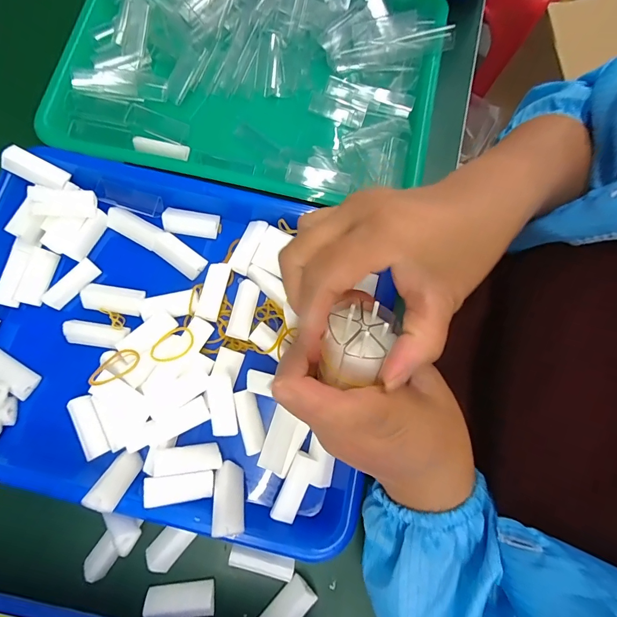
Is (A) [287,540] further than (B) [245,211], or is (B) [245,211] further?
(B) [245,211]

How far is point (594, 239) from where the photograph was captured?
0.195m

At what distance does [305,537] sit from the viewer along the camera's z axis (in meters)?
0.257

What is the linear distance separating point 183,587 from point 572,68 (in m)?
1.017

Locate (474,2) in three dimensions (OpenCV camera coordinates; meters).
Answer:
(0.165, -0.307, 0.367)

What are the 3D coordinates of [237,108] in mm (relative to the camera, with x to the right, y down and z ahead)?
(-68, -191, 338)

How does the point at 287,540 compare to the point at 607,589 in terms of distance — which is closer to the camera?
the point at 607,589

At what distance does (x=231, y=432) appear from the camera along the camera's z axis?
27.0 cm

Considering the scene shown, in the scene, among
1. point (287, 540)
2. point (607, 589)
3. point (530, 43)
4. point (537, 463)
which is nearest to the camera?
point (607, 589)

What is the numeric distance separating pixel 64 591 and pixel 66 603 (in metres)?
0.010

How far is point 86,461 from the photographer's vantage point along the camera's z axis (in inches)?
10.30

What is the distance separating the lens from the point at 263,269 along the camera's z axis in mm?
296

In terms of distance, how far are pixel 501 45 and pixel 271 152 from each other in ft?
2.881

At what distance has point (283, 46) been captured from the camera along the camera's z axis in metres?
0.332

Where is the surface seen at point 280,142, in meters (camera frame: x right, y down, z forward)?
(-0.027, -0.151, 0.326)

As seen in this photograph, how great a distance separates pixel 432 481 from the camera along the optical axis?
210 millimetres

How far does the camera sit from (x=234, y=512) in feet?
0.825

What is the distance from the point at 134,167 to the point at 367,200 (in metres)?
0.216

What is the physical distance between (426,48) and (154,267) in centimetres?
31.4

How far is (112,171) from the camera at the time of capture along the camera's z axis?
29.4 cm

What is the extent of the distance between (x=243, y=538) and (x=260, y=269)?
190 millimetres

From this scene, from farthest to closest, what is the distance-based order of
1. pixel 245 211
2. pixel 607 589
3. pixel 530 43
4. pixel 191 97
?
pixel 530 43, pixel 191 97, pixel 245 211, pixel 607 589

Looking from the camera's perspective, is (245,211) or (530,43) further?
(530,43)
